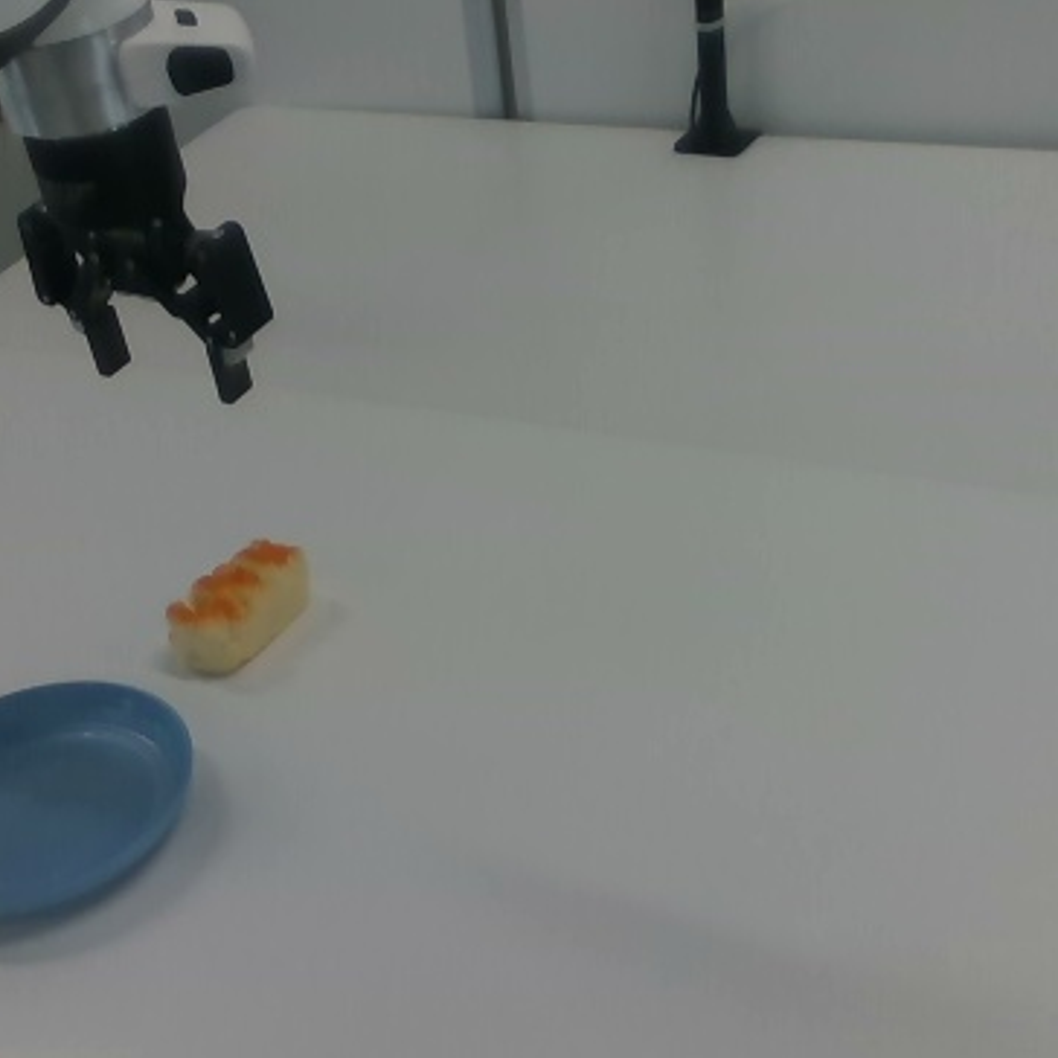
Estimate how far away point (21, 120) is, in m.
0.870
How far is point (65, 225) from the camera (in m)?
0.910
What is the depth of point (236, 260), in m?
0.918
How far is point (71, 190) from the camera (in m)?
0.893
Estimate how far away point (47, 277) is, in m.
0.987
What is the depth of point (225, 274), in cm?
91.1
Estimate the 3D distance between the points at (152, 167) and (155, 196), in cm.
1.5
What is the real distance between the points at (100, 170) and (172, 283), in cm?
7.9
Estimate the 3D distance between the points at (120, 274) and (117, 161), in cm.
8.3
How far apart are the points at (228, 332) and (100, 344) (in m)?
0.112
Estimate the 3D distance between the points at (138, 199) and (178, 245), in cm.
3.4
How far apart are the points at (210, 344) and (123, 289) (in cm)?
6.0
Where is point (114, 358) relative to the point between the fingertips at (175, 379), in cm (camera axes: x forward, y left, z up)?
1.8, 3.8, 1.3
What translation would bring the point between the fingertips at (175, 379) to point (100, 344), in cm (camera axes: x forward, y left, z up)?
0.6, 4.4, 2.0
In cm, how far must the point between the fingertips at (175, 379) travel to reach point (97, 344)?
5.0
